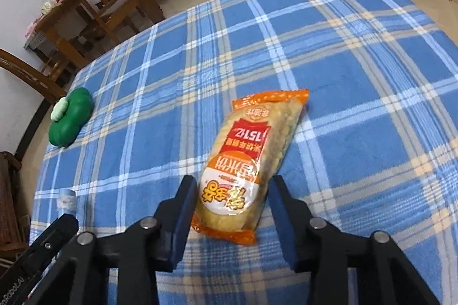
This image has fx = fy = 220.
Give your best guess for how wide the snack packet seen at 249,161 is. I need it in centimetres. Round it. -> 4 centimetres
